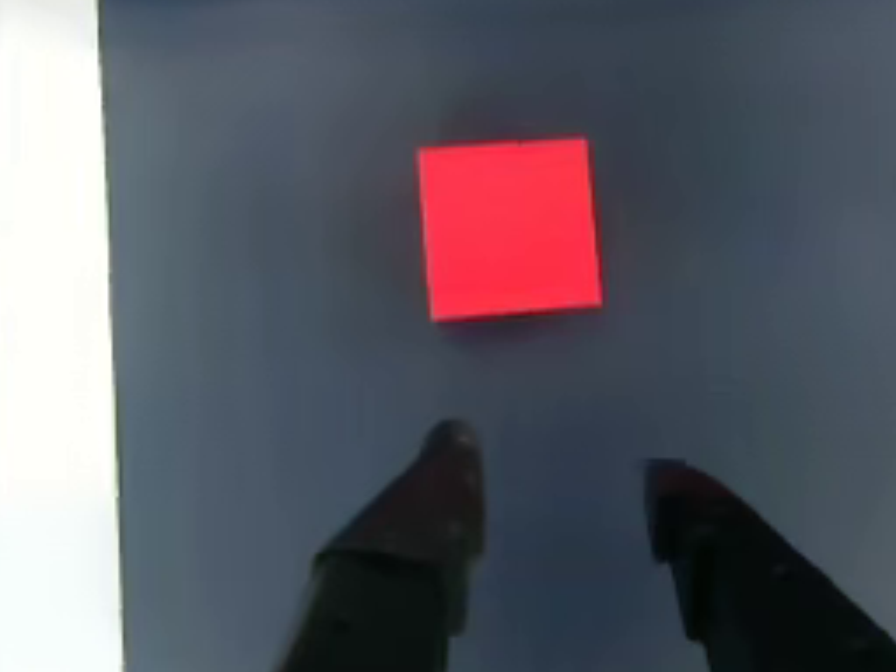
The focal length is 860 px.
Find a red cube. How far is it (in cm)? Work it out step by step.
Pixel: (509, 229)
Edges: (425, 235), (596, 221)
Apparent span = √((596 − 425)² + (235 − 221)²) = 172 px
True span ≈ 3.0 cm
Depth = focal length × true span ÷ apparent span = 860 × 3.0 ÷ 172 = 15.0 cm
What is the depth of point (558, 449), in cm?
17.8
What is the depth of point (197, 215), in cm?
17.8
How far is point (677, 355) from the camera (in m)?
0.18
